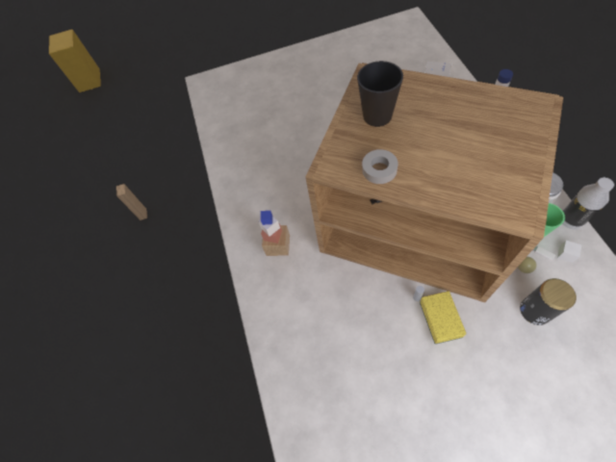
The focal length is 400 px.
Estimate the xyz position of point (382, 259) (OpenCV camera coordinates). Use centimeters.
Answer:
(18.4, 7.0, 97.4)

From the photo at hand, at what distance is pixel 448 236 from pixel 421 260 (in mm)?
160

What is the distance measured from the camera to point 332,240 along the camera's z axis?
1.014 metres

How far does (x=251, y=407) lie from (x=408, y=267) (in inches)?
38.23

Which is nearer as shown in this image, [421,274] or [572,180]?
[421,274]

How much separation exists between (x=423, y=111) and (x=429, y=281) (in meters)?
0.393

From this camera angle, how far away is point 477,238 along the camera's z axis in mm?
805

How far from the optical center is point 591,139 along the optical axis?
1982 millimetres

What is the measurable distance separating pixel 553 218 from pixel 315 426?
2.380 feet

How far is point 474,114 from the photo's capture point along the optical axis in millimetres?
761

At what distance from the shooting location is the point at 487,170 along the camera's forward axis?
27.41 inches

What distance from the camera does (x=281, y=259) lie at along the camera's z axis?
1019 millimetres

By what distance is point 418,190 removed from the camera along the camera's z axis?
693 millimetres

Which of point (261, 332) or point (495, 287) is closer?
point (495, 287)

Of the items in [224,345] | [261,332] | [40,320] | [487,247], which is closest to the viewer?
[487,247]

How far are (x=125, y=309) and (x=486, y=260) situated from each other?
160.3 cm

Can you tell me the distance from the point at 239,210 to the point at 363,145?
47.3 centimetres

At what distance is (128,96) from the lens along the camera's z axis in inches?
98.76

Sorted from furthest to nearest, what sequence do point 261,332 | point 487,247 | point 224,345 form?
1. point 224,345
2. point 261,332
3. point 487,247

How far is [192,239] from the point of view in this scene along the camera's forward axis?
76.92 inches

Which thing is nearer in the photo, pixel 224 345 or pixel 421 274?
pixel 421 274

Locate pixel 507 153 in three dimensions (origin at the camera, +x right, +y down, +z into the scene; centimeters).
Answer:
(35.8, -13.9, 70.9)

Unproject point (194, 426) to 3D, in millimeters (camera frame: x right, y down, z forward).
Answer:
(-442, 765, 1544)
